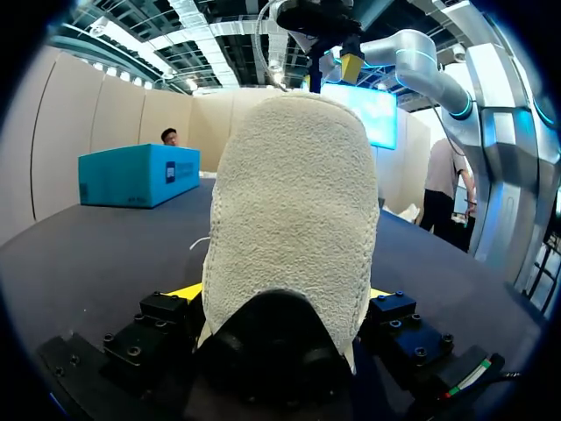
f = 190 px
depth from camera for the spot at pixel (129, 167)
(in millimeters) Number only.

300

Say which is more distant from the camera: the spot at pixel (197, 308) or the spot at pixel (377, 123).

spot at pixel (377, 123)

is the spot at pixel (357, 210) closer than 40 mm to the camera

no

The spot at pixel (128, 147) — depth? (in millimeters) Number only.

286

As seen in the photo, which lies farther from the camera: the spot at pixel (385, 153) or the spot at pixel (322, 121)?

spot at pixel (385, 153)

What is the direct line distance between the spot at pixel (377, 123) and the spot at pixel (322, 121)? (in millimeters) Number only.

2027

